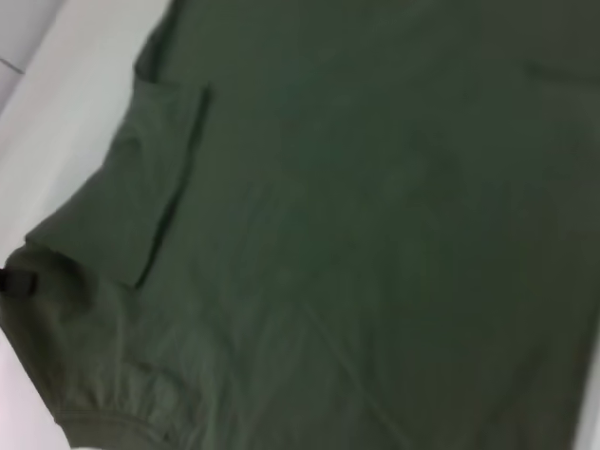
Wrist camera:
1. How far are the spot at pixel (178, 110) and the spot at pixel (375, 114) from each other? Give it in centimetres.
21.1 cm
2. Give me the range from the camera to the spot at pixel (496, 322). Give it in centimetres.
27.3 cm
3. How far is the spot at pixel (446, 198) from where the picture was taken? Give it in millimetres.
317 mm
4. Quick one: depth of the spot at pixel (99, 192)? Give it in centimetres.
53.3 cm
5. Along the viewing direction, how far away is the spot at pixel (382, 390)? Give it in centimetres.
29.5 cm
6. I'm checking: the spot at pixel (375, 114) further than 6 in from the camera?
yes
